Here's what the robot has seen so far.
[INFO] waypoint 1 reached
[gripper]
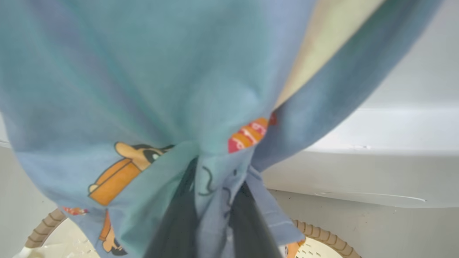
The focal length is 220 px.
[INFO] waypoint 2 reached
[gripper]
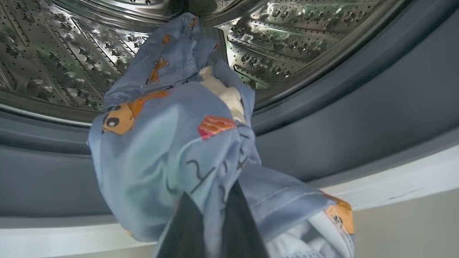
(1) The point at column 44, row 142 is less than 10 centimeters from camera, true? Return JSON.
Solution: {"value": false}
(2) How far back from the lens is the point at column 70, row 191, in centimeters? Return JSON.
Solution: {"value_cm": 16}
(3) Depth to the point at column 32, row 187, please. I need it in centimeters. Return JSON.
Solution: {"value_cm": 15}
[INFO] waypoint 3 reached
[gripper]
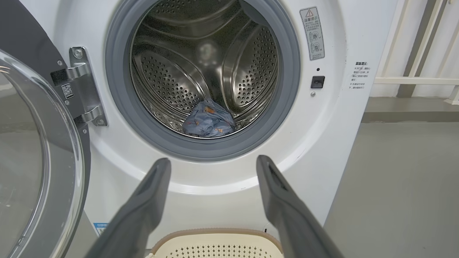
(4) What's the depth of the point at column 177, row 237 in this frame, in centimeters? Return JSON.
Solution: {"value_cm": 45}
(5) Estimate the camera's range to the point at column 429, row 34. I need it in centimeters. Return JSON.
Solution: {"value_cm": 112}
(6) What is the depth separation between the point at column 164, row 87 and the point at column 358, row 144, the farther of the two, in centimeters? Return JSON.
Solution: {"value_cm": 34}
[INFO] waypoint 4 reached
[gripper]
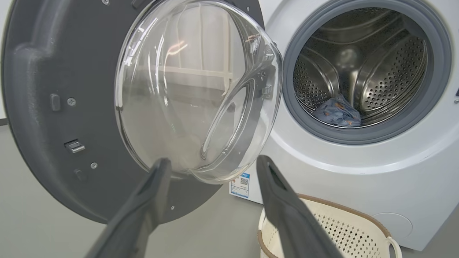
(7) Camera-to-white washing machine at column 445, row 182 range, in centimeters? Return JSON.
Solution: {"value_cm": 46}
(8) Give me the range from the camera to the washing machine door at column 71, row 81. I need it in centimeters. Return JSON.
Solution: {"value_cm": 18}
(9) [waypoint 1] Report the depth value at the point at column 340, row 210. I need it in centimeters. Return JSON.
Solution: {"value_cm": 30}
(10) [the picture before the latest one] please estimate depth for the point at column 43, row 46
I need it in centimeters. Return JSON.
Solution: {"value_cm": 24}
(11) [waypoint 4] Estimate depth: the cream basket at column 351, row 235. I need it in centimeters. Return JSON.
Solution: {"value_cm": 55}
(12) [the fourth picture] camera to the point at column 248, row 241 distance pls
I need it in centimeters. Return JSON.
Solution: {"value_cm": 61}
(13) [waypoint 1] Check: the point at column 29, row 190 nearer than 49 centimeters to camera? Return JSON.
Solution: {"value": true}
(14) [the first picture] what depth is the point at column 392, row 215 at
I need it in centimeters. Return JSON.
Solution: {"value_cm": 30}
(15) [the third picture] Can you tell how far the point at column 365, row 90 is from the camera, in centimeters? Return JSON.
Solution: {"value_cm": 36}
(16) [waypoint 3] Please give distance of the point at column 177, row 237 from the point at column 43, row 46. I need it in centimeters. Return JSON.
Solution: {"value_cm": 41}
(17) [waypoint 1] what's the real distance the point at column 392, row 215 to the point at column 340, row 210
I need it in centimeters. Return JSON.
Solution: {"value_cm": 8}
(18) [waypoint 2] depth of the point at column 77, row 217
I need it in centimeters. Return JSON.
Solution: {"value_cm": 16}
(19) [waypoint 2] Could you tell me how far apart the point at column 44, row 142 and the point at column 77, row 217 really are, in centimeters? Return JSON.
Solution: {"value_cm": 7}
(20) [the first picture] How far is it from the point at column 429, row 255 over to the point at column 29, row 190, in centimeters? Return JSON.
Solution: {"value_cm": 57}
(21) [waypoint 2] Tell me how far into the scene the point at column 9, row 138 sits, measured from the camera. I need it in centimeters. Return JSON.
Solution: {"value_cm": 15}
